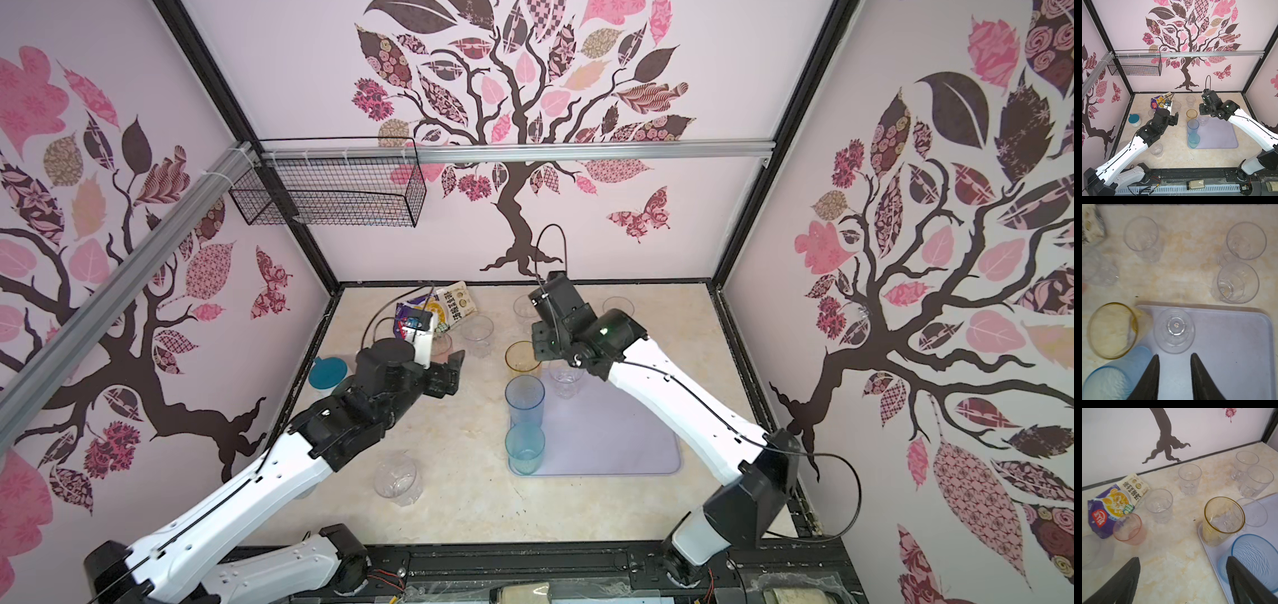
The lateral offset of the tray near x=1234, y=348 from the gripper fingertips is 158mm to the right.
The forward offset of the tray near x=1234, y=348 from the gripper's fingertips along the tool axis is 136mm.
